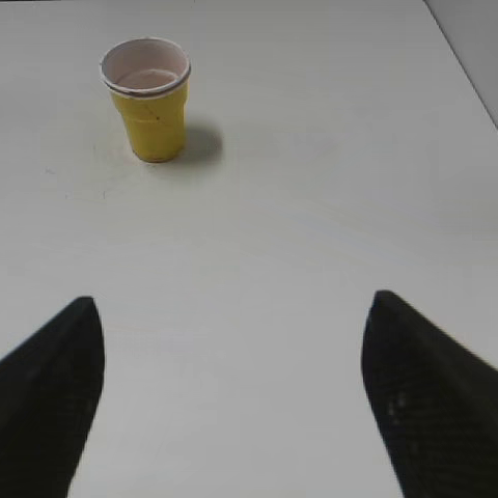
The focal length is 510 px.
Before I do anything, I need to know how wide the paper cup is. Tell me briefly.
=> About 57 mm.
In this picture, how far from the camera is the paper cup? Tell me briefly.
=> Maybe 381 mm.
